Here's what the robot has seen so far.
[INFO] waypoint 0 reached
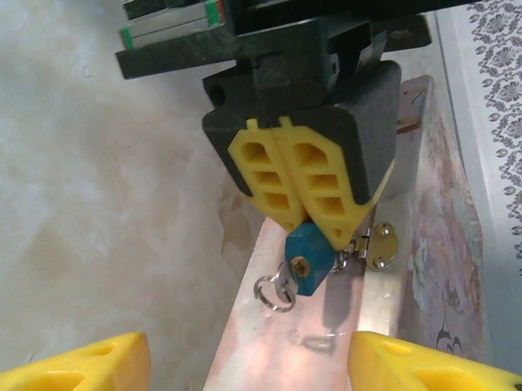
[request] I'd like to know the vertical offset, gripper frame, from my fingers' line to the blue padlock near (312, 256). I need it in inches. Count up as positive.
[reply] +0.2
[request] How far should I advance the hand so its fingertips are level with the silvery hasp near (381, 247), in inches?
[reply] 2.3
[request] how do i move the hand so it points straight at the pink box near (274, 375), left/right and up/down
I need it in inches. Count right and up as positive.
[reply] +0.4, -1.9
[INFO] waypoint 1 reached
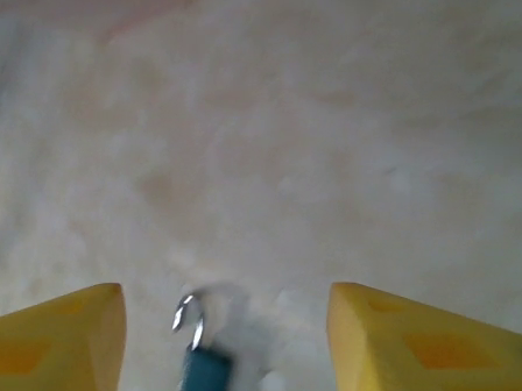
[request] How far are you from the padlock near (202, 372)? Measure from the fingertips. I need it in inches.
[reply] 6.4
